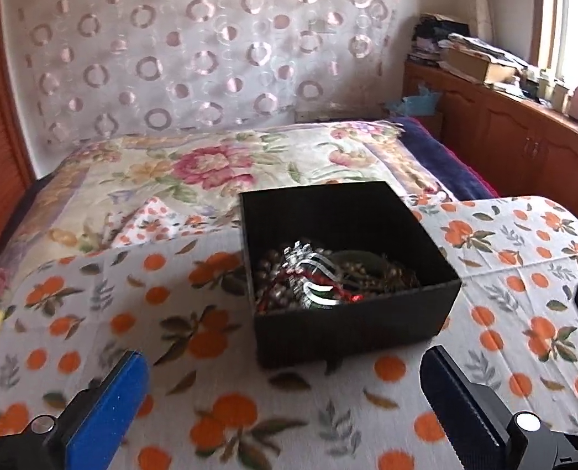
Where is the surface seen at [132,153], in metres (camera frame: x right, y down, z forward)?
(-0.576, -0.307, 1.145)

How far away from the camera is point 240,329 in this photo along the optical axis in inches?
9.09

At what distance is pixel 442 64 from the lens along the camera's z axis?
1691 millimetres

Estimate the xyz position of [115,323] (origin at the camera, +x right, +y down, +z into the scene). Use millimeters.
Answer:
(-134, 67, 232)

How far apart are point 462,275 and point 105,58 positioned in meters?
2.058

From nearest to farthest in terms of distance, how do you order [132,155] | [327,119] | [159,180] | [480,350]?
[480,350] → [159,180] → [132,155] → [327,119]

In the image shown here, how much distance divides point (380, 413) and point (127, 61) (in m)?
2.060

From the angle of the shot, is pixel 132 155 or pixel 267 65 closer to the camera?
pixel 132 155

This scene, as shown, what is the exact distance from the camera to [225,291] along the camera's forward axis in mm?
261

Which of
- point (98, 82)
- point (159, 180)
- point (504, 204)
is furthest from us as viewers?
point (98, 82)

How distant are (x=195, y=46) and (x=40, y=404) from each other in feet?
6.429

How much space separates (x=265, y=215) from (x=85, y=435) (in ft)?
0.735

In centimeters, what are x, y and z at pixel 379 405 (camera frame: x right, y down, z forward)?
(5.5, 10.2, 18.1)

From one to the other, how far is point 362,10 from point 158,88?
1.312m

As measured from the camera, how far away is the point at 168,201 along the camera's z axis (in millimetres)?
904

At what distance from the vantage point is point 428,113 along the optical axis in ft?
5.690

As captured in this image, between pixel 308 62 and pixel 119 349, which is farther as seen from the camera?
pixel 308 62

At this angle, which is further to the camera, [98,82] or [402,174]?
[98,82]

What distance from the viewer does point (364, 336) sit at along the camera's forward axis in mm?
197

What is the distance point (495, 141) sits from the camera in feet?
4.642

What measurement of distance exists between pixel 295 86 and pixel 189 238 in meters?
1.896

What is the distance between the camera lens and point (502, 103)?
51.40 inches

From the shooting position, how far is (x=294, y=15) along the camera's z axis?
169.3cm
